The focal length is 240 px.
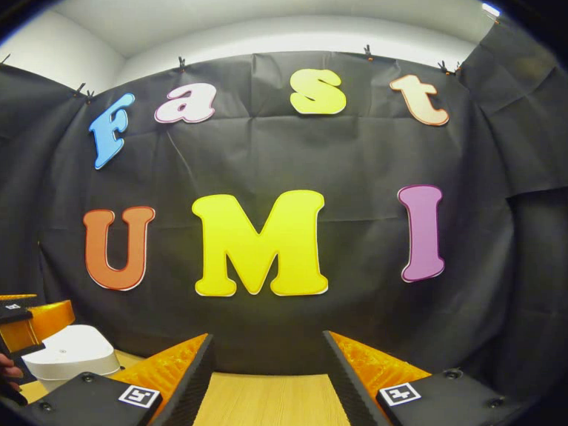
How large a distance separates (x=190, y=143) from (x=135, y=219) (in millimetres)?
332

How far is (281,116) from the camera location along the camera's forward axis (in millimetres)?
749

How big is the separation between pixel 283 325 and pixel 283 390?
251 mm

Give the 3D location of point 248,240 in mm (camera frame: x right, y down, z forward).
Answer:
(-96, 84, 636)

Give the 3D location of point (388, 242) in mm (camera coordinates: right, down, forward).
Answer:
(299, 91, 627)

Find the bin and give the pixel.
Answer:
(72, 354)

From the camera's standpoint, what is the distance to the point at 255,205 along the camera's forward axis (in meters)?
0.66

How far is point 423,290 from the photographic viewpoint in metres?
0.60

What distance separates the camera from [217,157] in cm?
69.9

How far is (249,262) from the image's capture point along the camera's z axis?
0.62 m

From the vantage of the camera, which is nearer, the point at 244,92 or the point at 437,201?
the point at 437,201

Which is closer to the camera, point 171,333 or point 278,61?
point 171,333

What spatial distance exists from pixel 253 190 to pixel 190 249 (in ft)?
0.87

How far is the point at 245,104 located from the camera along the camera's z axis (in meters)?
0.76

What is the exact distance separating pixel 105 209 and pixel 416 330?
1146mm

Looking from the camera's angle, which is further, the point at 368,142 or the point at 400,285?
the point at 368,142

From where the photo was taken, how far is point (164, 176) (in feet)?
2.25

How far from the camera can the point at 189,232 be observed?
2.128 feet
